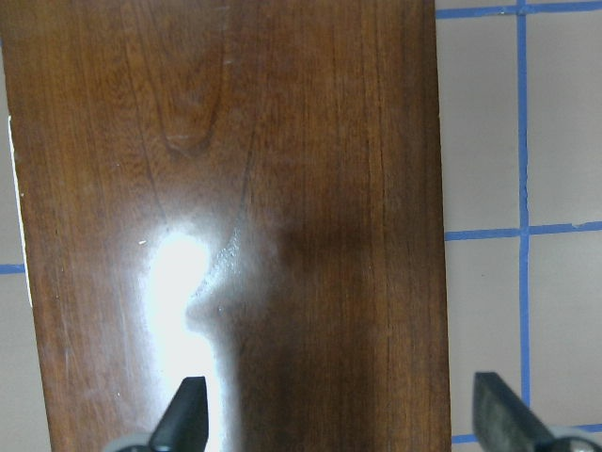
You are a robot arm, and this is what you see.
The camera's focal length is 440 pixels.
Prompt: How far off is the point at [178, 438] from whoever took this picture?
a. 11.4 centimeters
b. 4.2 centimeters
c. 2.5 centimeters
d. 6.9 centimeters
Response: a.

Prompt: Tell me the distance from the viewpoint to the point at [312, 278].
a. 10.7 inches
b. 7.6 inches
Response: a.

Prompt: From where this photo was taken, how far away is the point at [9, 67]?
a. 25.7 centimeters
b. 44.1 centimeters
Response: a.

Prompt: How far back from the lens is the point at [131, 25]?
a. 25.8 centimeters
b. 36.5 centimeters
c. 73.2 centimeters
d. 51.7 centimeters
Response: a.

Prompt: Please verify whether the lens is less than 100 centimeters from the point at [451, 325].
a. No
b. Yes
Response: b.

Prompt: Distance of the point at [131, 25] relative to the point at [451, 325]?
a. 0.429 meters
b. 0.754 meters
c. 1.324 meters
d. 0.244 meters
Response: a.

